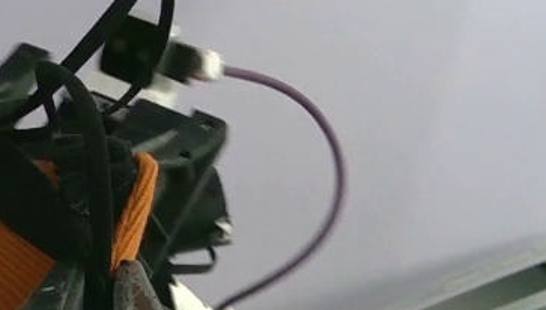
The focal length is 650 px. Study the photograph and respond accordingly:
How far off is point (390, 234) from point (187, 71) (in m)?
0.656

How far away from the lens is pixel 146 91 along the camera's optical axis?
0.402m

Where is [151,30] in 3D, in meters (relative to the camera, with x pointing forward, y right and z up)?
(0.397, -0.075, 0.076)

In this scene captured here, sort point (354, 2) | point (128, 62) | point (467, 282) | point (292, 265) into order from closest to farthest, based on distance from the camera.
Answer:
point (128, 62) < point (354, 2) < point (292, 265) < point (467, 282)

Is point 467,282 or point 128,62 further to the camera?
point 467,282

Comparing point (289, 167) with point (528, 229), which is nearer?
point (289, 167)

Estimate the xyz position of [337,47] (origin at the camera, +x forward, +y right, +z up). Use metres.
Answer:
(0.894, 0.078, 0.138)

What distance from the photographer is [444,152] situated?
986 millimetres

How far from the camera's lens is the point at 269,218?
94.4cm

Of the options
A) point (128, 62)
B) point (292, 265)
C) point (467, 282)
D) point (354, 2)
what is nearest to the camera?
point (128, 62)

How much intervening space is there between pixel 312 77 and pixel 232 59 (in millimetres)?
111

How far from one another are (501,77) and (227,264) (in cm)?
45.0

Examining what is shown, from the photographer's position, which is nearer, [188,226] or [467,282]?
[188,226]

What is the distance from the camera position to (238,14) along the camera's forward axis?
84.1 centimetres

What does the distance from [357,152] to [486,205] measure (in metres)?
0.219

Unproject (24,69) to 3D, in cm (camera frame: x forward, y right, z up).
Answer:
(35.1, -13.9, 4.9)

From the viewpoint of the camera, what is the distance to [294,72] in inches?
34.88

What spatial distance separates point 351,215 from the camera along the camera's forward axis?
972 mm

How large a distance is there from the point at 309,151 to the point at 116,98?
0.541 m

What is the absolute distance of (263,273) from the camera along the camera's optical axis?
0.963 metres

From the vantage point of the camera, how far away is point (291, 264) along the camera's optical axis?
959 millimetres

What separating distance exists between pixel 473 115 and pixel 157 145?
2.346ft

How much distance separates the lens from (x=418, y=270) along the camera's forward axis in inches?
40.46
